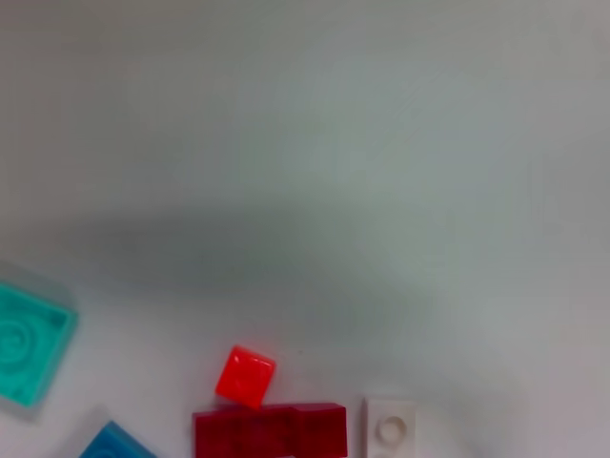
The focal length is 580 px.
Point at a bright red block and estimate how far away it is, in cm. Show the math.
Pixel: (245, 375)
Opposite edges: (236, 401), (256, 353)
Apparent span = √((256 - 236)² + (401 - 353)²) = 52 px
Real span ≈ 1.7 cm
Depth = focal length × real span / apparent span = 580 × 1.7 / 52 = 19.0 cm
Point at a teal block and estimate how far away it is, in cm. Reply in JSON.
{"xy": [29, 348], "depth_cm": 19.1}
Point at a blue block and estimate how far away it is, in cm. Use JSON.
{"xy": [110, 444], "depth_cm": 18.7}
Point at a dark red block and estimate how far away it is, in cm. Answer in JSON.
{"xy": [269, 432], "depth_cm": 18.9}
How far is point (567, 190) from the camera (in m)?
0.207
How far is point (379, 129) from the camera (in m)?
0.207
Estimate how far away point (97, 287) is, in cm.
20.0
